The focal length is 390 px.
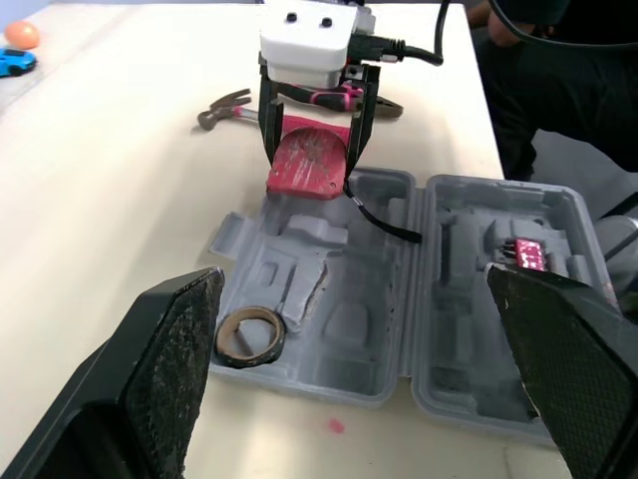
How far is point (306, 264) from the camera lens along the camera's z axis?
0.27 meters

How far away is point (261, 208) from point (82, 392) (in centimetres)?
24.6

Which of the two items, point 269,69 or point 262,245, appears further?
point 262,245

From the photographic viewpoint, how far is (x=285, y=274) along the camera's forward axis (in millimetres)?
261

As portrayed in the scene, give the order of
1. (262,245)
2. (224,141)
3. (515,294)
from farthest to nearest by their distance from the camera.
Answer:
(224,141) → (262,245) → (515,294)

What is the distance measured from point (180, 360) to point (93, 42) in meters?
0.68

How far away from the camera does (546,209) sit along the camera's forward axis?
0.978ft

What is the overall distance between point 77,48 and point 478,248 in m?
0.62

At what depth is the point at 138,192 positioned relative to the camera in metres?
0.36

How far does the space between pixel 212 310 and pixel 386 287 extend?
17.3cm

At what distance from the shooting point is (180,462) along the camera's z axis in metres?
0.07

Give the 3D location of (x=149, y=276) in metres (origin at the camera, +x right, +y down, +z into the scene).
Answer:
(-0.128, 0.024, 0.287)

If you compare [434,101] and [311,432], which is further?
[434,101]

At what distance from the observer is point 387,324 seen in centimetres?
23.4

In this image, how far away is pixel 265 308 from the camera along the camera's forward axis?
23.9 centimetres

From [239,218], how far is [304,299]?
89 millimetres

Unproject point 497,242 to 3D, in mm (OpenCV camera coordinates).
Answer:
(125, -1, 276)

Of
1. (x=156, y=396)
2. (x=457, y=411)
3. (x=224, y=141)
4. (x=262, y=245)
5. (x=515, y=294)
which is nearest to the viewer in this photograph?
(x=156, y=396)

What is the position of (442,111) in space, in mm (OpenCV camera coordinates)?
(131, -145, 424)

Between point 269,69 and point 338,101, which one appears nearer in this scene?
point 269,69

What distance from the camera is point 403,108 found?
1.353ft

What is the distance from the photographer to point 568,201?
0.29 m

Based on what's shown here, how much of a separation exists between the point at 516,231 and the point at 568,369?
233mm
